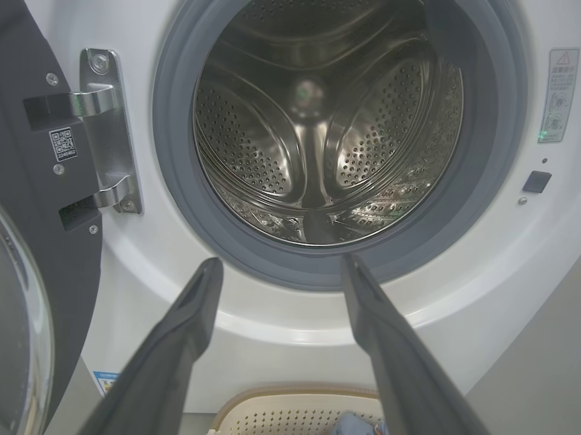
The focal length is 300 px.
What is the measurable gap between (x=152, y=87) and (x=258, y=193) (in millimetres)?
411

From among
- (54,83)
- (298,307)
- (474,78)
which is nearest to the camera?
(54,83)

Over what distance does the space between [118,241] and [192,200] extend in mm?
86

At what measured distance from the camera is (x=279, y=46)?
470mm

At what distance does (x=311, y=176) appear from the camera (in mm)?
621

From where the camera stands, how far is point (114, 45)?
203mm

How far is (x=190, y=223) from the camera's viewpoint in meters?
0.287

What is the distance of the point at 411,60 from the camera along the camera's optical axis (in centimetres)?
50.7

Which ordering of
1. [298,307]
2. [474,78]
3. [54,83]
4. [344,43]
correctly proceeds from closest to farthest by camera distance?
[54,83] → [474,78] → [298,307] → [344,43]

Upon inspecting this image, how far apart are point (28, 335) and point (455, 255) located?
360 mm

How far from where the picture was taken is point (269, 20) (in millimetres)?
437

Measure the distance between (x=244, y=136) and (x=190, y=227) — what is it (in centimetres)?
31.8

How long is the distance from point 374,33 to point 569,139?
32.8 centimetres

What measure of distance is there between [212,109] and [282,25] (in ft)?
0.588

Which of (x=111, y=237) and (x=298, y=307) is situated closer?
(x=111, y=237)

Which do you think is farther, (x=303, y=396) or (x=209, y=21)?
(x=303, y=396)

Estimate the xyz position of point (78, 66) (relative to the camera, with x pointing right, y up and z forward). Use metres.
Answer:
(-0.150, 0.107, 0.203)

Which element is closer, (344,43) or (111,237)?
(111,237)

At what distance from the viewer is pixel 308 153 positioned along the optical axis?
0.595m

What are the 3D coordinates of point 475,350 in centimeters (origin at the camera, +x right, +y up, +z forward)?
(24.9, -18.1, 40.6)

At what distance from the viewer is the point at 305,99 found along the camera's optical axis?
21.26 inches

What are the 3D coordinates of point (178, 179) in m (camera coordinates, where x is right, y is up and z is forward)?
(-0.098, 0.034, 0.260)

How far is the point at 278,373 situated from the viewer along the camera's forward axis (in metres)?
0.411
